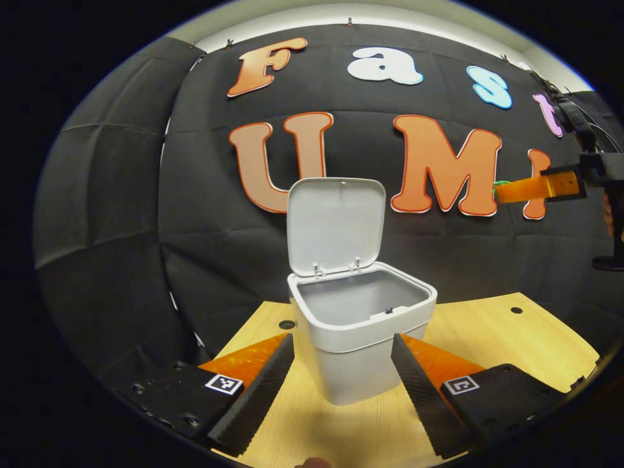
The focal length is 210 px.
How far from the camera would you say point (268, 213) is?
720 millimetres

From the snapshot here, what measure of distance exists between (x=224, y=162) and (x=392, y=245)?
26.69 inches

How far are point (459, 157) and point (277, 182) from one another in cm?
60.0

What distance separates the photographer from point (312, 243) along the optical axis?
0.452 m

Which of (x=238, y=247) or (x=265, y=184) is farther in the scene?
(x=238, y=247)

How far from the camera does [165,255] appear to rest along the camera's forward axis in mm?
727

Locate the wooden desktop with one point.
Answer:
[511, 338]

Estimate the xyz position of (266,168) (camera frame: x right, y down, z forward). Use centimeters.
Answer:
(-15.7, -24.7, 65.1)

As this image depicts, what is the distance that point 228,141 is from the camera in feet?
2.107

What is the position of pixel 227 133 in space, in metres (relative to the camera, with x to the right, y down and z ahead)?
(-0.320, -0.410, 0.633)

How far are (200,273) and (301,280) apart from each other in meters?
0.574

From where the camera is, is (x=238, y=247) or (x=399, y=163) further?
(x=238, y=247)

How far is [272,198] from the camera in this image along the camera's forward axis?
26.95 inches

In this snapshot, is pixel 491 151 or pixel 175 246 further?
pixel 175 246

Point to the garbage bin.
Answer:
[358, 338]

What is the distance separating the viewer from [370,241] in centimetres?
49.8

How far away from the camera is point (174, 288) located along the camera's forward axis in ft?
2.527

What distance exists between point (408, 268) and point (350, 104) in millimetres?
661

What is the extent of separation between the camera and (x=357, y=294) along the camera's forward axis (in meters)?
0.513
